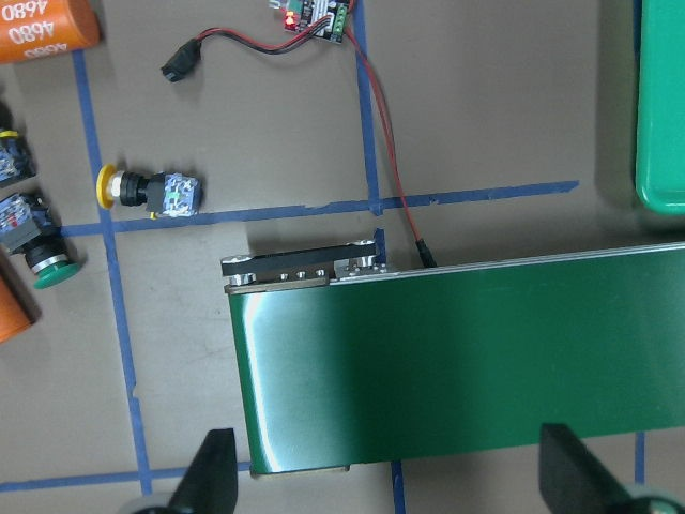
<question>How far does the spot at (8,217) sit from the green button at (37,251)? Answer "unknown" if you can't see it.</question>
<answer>around 3.8 cm</answer>
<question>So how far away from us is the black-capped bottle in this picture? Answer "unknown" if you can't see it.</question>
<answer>unknown</answer>
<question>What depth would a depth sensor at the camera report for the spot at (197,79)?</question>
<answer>around 44.1 cm</answer>
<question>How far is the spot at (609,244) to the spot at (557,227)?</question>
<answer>around 5.3 cm</answer>
